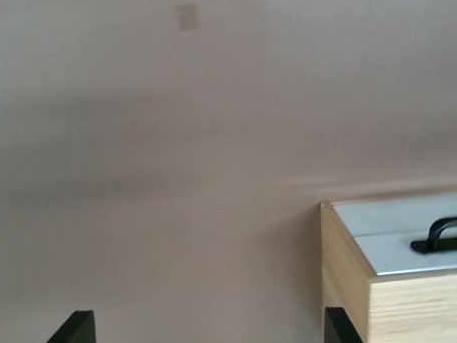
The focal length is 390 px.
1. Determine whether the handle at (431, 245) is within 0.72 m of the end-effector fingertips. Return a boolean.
true
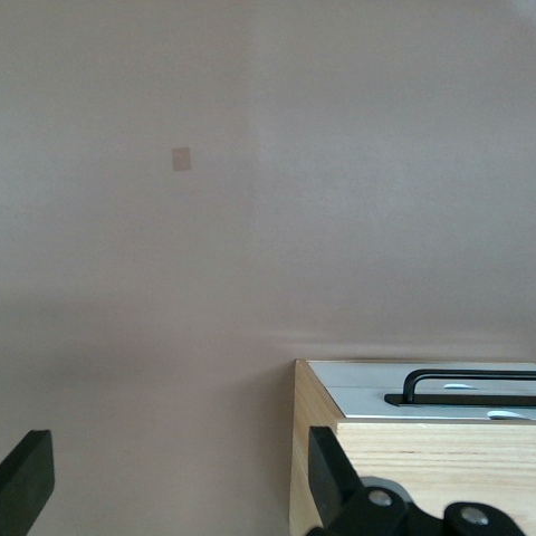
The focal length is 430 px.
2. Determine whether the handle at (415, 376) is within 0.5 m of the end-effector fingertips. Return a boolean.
true
